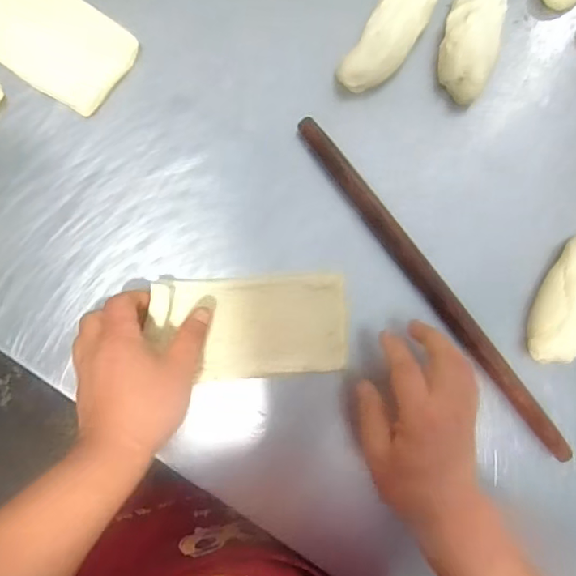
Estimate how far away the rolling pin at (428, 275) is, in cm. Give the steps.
Edge pixels: (300, 121), (567, 460)
Real size ≈ 40.1 cm
Apparent size = sqrt((567 - 300)^2 + (460 - 121)^2) = 432 px
Focal length ≈ 520 px
Depth = focal length * real size / apparent size = 520 * 40.1 / 432 = 48.3 cm
